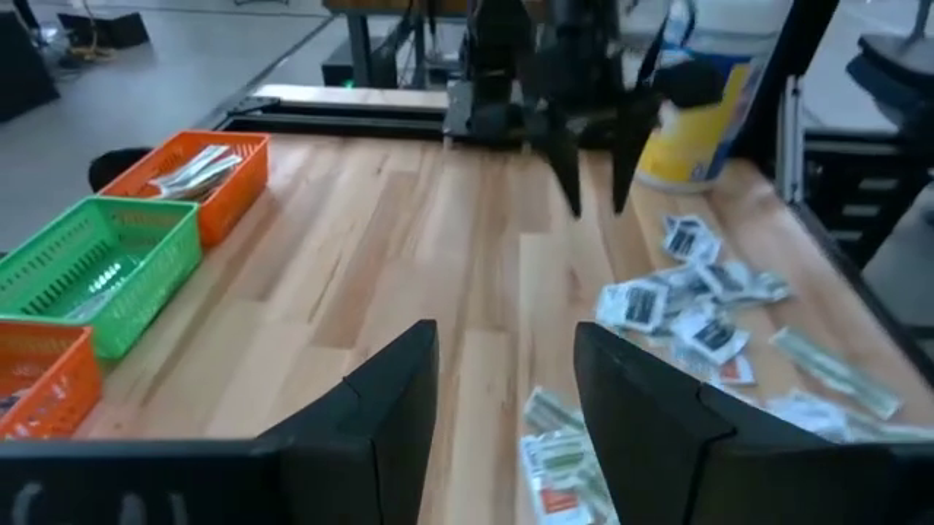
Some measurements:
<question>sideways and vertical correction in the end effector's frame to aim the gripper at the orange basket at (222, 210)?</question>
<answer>The alignment correction needed for the orange basket at (222, 210) in the gripper's frame is 257 millimetres left and 52 millimetres down.</answer>
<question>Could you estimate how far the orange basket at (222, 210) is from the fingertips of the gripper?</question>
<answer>The orange basket at (222, 210) sits 447 millimetres from the gripper's fingertips.</answer>
